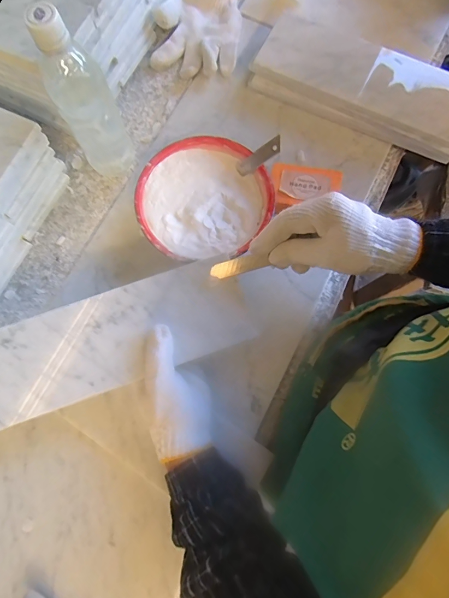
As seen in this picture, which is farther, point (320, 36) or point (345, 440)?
point (320, 36)

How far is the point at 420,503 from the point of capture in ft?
0.535

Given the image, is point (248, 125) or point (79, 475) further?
point (248, 125)

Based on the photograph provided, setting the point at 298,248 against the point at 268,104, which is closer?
the point at 298,248

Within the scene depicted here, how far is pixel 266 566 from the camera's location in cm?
27.7

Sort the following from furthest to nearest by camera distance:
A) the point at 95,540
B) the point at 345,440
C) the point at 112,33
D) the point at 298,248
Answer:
the point at 112,33 → the point at 95,540 → the point at 298,248 → the point at 345,440

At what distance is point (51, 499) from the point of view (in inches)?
15.40

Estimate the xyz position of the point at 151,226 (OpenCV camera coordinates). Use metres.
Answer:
(-0.088, -0.087, 0.407)

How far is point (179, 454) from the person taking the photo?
1.094 ft

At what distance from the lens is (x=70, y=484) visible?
394 millimetres

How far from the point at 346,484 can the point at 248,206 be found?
316mm

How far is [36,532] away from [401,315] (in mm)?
453

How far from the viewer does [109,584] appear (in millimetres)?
378

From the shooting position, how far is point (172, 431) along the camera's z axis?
337 mm

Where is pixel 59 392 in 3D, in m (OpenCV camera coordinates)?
(-0.169, 0.096, 0.351)

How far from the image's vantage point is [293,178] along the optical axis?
0.438m

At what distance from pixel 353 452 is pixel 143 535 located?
11.40 inches

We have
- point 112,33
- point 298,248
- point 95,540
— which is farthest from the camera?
point 112,33

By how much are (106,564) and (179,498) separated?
154 millimetres

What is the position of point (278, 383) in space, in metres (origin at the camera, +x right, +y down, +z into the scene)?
(0.066, 0.102, 0.418)

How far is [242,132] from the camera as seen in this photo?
19.20 inches

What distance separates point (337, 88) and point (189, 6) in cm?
26.9

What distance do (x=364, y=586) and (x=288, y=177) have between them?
1.321ft
